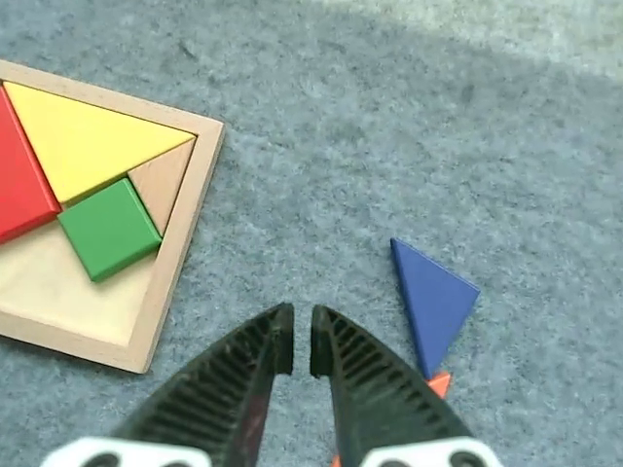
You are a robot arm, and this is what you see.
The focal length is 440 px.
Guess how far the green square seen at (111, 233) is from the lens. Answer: The green square seen at (111, 233) has a depth from the camera of 198 millimetres.
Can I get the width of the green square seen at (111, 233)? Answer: A grasp on the green square seen at (111, 233) requires a jaw opening of about 35 millimetres.
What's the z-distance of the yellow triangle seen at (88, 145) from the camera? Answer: The camera's distance to the yellow triangle seen at (88, 145) comes out to 205 millimetres.
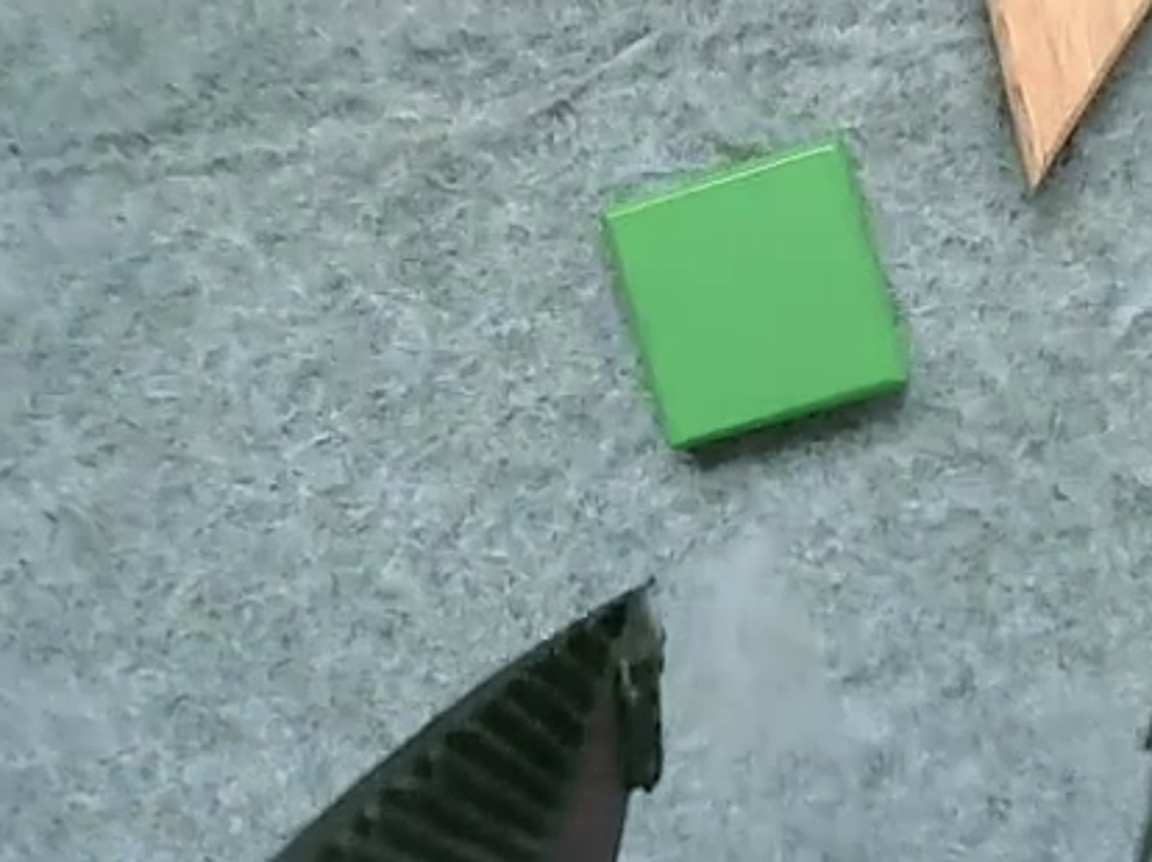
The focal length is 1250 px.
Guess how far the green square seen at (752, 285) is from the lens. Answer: The green square seen at (752, 285) has a depth from the camera of 173 millimetres.
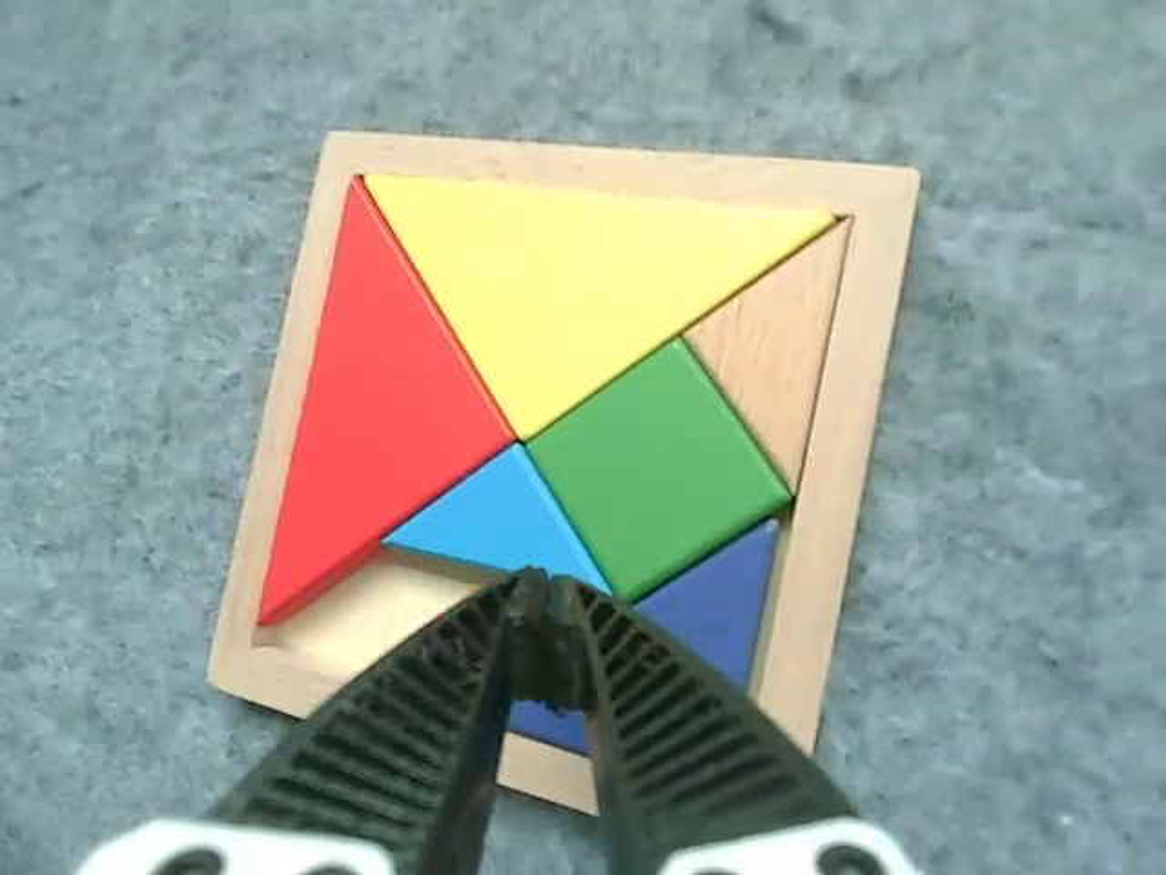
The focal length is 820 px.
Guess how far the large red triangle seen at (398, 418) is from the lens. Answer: The large red triangle seen at (398, 418) has a depth from the camera of 162 millimetres.
